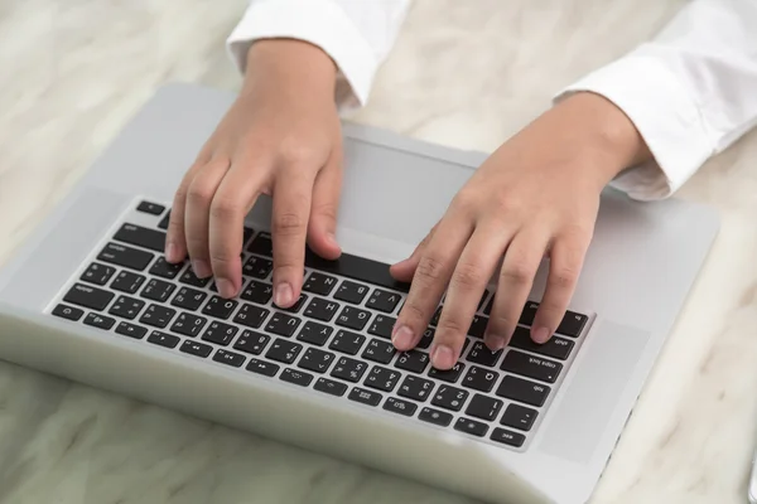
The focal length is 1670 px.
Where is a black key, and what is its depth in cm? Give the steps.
Position in the image: (543, 349)
Edges: (512, 338), (572, 349)
Apparent size = sqrt((572 - 512)^2 + (349 - 338)^2) = 61 px
Real size ≈ 3.2 cm
Depth = focal length * real size / apparent size = 1670 * 3.2 / 61 = 87.6 cm
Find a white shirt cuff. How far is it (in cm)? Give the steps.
Position in the image: (652, 121)
Edges: (622, 58), (681, 184)
Apparent size = sqrt((681 - 622)^2 + (184 - 58)^2) = 139 px
Real size ≈ 8.4 cm
Depth = focal length * real size / apparent size = 1670 * 8.4 / 139 = 100.9 cm
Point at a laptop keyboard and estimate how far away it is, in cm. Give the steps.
Position in the image: (319, 334)
Edges: (77, 274), (554, 391)
Apparent size = sqrt((554 - 77)^2 + (391 - 274)^2) = 491 px
Real size ≈ 26.8 cm
Depth = focal length * real size / apparent size = 1670 * 26.8 / 491 = 91.2 cm
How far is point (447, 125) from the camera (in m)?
1.08
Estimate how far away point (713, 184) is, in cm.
101.5
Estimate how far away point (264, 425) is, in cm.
90.1
